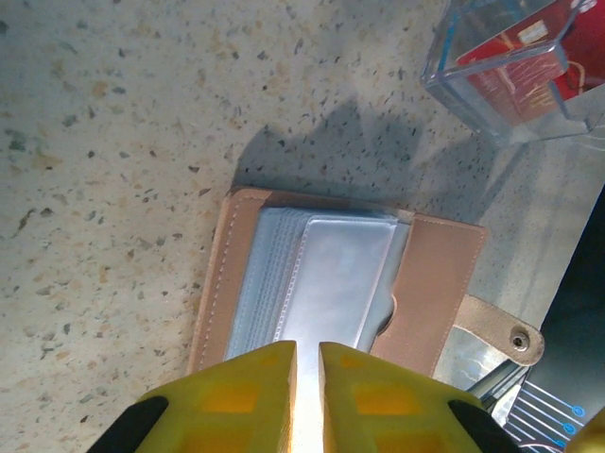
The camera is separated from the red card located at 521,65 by 0.15 meters.
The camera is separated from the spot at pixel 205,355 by 0.12 meters.
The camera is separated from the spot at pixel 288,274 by 0.12 meters.
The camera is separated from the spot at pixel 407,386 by 0.07 meters.
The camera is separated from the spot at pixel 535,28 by 0.14 meters.
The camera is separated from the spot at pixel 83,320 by 0.10 meters.
